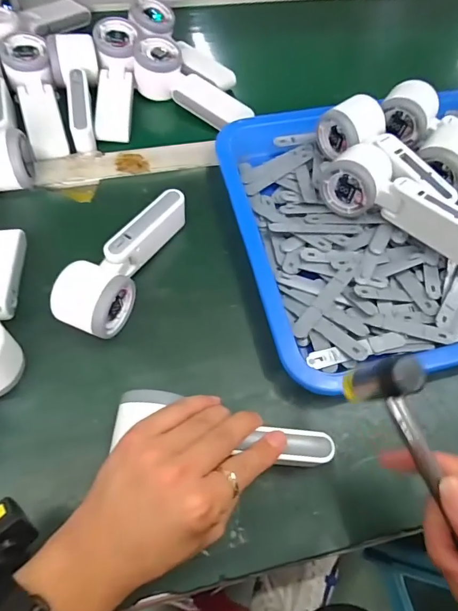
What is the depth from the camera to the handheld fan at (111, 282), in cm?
39.0
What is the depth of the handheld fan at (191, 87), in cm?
52.0
